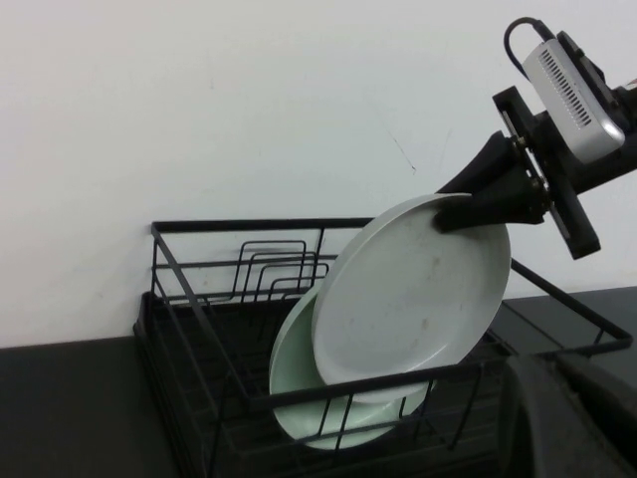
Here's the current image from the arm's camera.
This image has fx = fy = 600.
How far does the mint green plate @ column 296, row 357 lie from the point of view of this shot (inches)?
19.7 inches
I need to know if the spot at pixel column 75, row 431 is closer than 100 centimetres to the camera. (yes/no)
Yes
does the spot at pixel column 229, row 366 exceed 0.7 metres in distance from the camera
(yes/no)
No
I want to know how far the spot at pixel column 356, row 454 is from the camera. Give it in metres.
0.542 metres
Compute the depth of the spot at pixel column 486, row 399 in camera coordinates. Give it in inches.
26.7 inches
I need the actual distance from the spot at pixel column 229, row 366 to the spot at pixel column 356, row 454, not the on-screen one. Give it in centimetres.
16.7 centimetres
